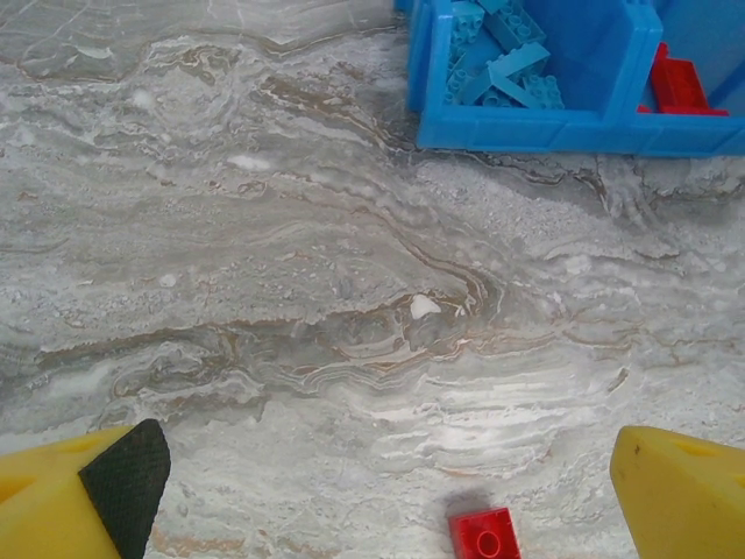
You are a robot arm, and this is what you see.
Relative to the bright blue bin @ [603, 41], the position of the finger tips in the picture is lower.
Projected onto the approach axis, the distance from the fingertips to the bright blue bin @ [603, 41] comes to 327 mm.
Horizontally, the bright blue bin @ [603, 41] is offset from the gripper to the right.
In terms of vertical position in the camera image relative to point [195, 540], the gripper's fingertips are further up.
